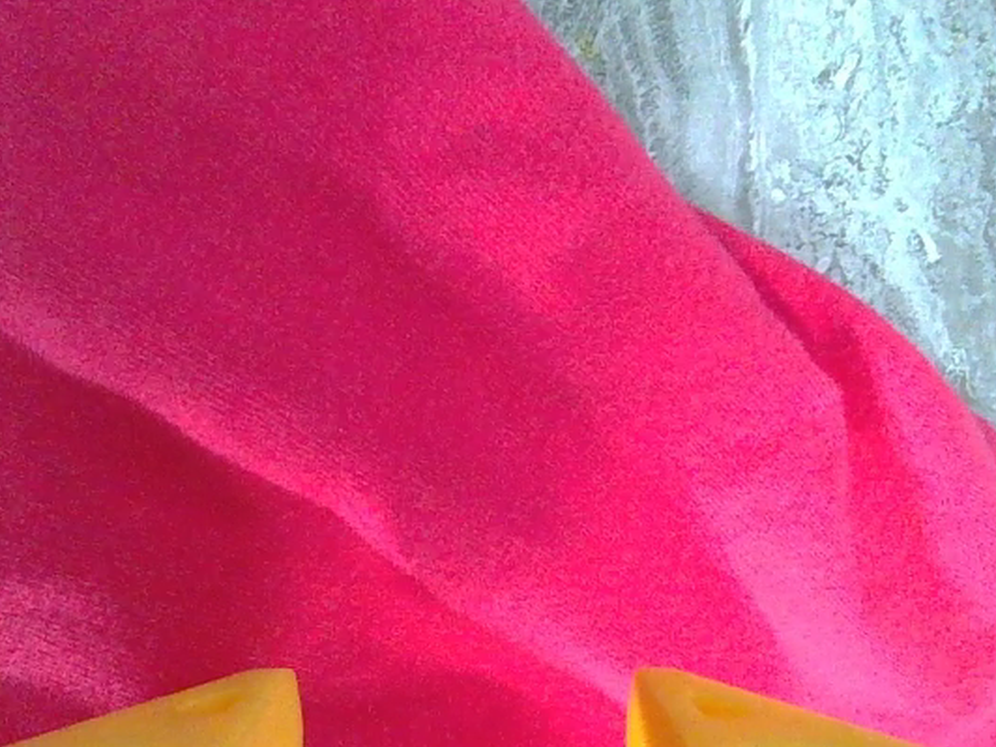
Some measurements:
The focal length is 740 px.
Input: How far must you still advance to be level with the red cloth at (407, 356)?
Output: ~0.032 m
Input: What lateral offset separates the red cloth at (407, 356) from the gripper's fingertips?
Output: Left by 0.008 m
